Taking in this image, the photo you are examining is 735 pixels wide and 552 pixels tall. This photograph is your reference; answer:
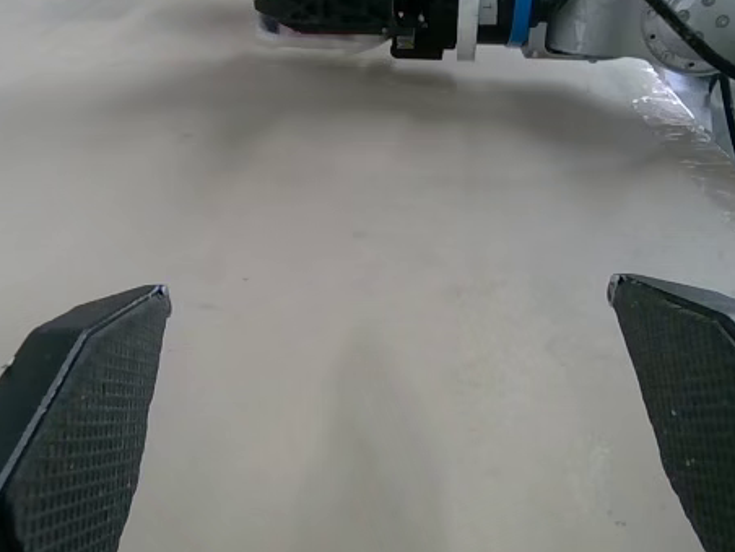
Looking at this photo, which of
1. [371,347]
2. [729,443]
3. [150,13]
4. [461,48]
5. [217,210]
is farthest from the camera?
[150,13]

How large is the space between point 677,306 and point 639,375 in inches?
0.64

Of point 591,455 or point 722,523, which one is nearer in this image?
point 722,523

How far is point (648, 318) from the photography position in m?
0.094

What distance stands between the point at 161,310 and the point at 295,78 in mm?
280

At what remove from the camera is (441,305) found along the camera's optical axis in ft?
0.649

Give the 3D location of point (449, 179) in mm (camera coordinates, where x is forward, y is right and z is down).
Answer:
(263, 34, -40)

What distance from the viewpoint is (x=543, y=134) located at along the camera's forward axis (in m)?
0.301

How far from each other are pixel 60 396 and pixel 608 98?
1.098ft

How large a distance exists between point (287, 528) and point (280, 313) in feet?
0.234

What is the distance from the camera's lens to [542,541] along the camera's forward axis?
13.6 centimetres

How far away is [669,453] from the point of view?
3.46 inches

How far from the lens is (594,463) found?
0.498 feet

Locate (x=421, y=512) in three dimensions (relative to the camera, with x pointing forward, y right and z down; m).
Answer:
(0.141, 0.012, 0.051)

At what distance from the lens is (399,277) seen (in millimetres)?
209

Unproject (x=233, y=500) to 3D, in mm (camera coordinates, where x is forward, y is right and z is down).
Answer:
(140, -29, 49)

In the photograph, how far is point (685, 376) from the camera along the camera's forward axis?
3.30 inches

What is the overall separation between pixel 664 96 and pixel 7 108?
13.56 inches

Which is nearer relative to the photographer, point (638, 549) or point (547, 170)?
point (638, 549)

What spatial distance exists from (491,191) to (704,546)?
189 millimetres

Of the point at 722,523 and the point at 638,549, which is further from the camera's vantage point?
the point at 638,549

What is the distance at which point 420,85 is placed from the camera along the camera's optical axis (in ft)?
1.140

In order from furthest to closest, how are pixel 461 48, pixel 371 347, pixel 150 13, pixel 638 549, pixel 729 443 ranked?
pixel 150 13
pixel 461 48
pixel 371 347
pixel 638 549
pixel 729 443
